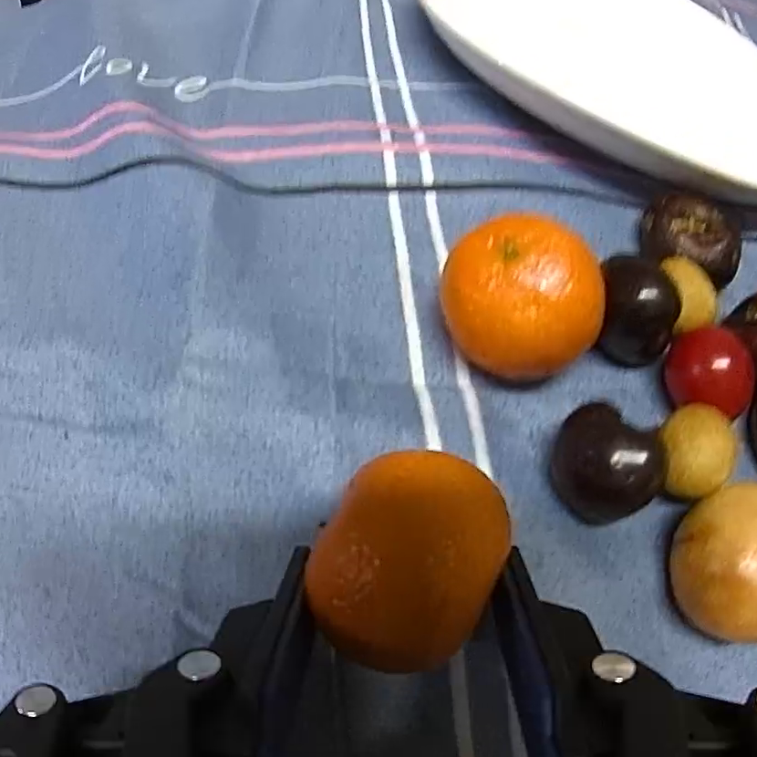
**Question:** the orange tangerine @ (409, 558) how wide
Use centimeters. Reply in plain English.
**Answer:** Something like 3 cm.

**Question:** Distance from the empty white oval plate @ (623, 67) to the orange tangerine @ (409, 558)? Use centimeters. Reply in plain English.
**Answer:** I'd say 30 cm.

